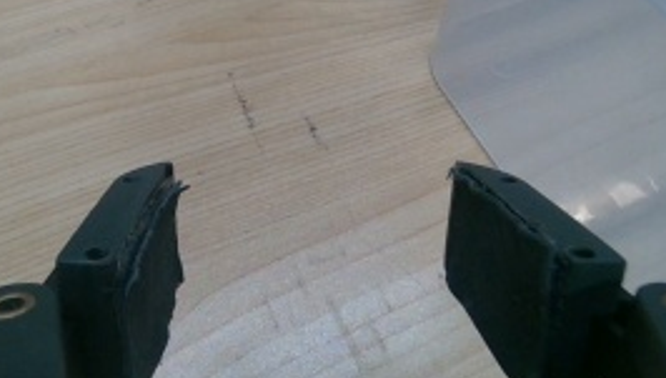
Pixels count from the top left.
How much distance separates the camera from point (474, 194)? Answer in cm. Maybe 9.8 cm.
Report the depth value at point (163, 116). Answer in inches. Somewhere near 8.0 in.
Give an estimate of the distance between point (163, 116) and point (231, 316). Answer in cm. Roughly 8.3 cm.
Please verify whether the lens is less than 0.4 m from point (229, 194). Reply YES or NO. YES
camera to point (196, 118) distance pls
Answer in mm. 204 mm.
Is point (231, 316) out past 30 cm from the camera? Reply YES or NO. NO
